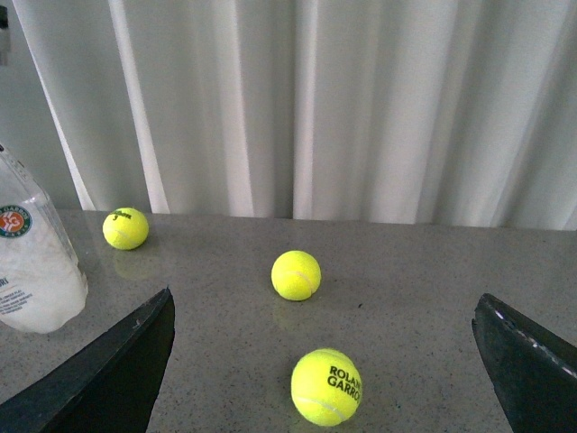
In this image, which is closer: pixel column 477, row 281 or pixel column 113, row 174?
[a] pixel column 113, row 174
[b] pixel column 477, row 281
[b]
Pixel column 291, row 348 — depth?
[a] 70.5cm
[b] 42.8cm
[b]
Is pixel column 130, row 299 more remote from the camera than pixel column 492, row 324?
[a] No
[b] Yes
[b]
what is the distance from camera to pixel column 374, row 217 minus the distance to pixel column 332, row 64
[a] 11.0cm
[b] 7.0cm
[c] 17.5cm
[c]
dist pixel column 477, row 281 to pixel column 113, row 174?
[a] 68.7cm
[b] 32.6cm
[a]
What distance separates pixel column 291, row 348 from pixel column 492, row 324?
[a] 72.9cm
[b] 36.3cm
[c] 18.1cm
[b]
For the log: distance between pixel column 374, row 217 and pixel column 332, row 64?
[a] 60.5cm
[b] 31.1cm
[b]
